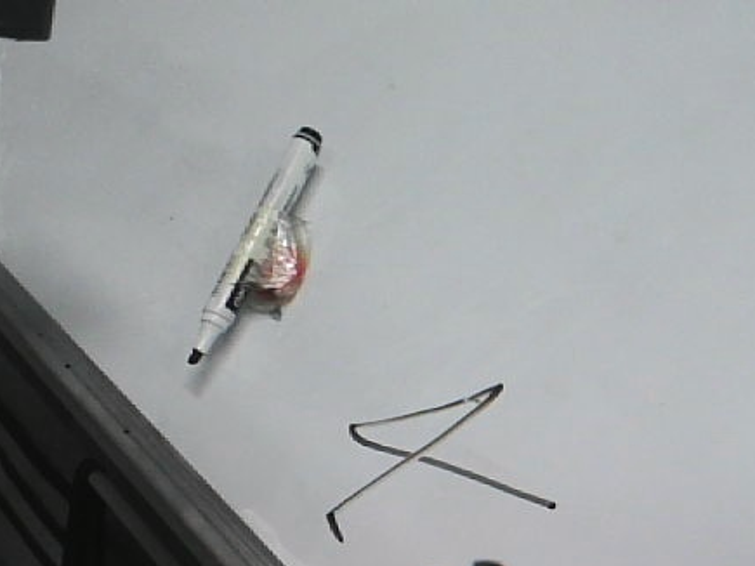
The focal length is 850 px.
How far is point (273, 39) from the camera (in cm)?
52.5
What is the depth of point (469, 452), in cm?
36.1
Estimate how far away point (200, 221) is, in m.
0.473
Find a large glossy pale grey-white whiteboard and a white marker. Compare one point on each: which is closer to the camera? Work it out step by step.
Large glossy pale grey-white whiteboard: pixel (679, 221), depth ≈ 38.1 cm
White marker: pixel (297, 165), depth ≈ 44.3 cm
Compare the depths: 38.1 < 44.3
Closer: large glossy pale grey-white whiteboard
